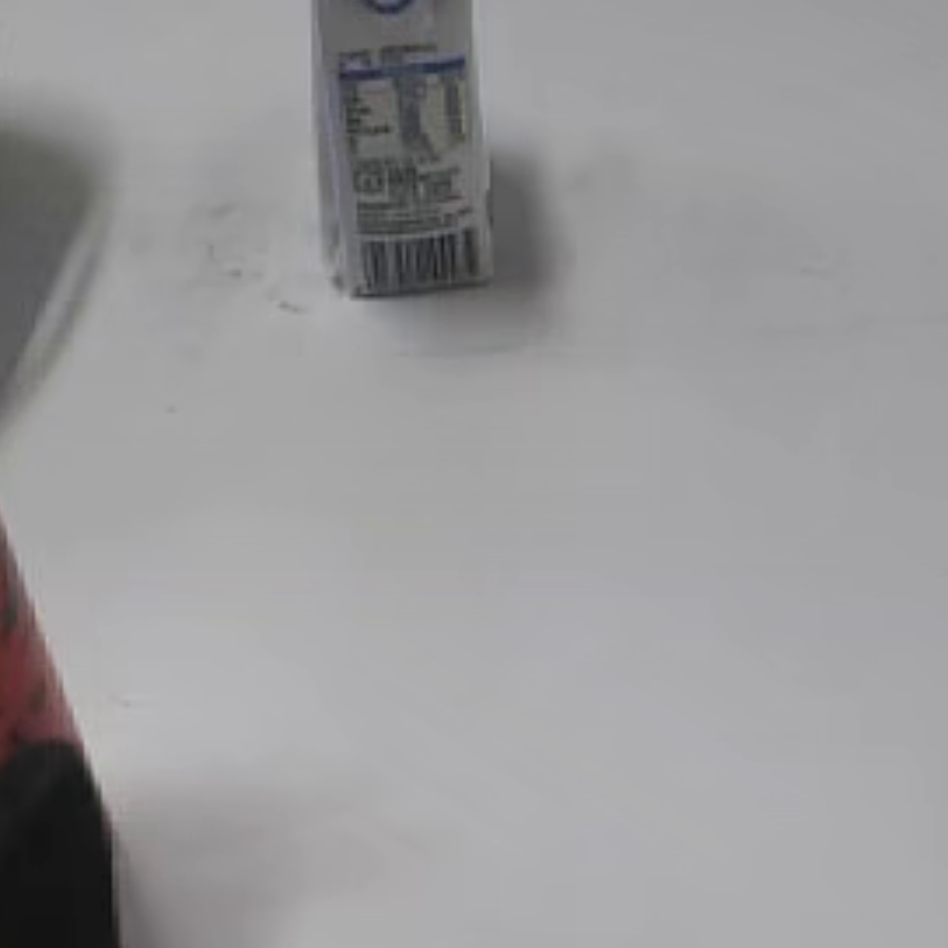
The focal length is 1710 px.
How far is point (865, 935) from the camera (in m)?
0.357
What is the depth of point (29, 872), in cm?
10.0
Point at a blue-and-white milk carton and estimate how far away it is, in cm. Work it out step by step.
Pixel: (393, 110)
Edge pixels: (313, 55), (474, 45)
Apparent size = √((474 - 313)² + (55 - 45)²) = 161 px
True size ≈ 4.0 cm
Depth = focal length · true size / apparent size = 1710 · 4.0 / 161 = 42.5 cm
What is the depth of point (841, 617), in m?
0.412
